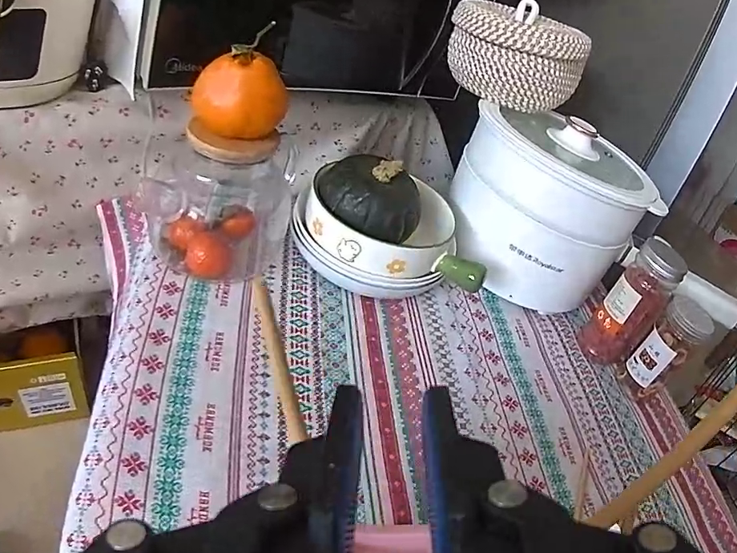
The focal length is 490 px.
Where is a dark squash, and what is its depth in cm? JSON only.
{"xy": [368, 191], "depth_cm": 44.4}
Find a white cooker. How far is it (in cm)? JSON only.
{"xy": [545, 202], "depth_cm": 46.8}
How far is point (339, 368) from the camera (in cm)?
40.6
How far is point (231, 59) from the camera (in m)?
0.349
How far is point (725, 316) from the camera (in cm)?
54.1
